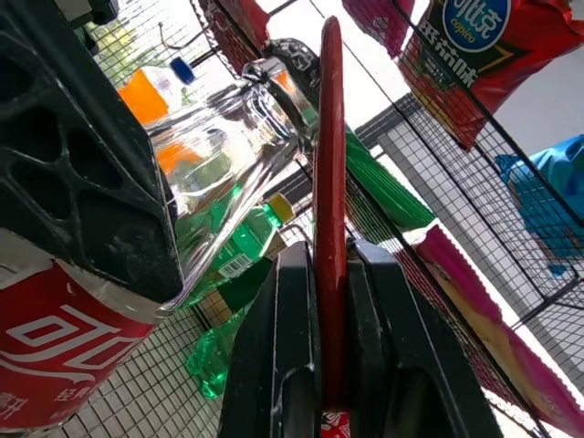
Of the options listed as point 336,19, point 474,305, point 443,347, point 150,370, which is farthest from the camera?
point 150,370

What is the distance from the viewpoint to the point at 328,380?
67 mm

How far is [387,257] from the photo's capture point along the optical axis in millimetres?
81

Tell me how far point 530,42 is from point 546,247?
199 millimetres

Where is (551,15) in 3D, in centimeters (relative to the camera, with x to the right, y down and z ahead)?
(17.6, -13.7, 23.9)

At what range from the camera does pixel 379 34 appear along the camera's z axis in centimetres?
38.0

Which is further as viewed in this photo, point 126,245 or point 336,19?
point 336,19

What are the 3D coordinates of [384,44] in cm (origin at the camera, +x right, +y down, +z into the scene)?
(10.4, -18.9, 38.4)

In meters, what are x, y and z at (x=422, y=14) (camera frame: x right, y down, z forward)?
(0.116, -0.178, 0.308)

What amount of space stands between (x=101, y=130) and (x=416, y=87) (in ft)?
1.231

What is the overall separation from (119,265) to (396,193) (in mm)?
188

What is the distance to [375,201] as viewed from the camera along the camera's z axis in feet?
0.759

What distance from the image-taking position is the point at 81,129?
0.060 meters

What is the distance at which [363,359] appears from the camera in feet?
0.198

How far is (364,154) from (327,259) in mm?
167

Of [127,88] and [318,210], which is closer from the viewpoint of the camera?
[318,210]

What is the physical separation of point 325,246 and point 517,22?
27.9cm

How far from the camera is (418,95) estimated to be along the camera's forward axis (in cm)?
38.1

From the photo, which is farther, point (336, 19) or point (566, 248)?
point (566, 248)

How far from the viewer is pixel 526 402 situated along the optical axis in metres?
0.208

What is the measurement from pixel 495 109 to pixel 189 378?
0.360m

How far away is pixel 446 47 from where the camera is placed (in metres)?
0.305

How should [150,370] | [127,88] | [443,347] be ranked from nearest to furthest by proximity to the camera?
1. [443,347]
2. [150,370]
3. [127,88]
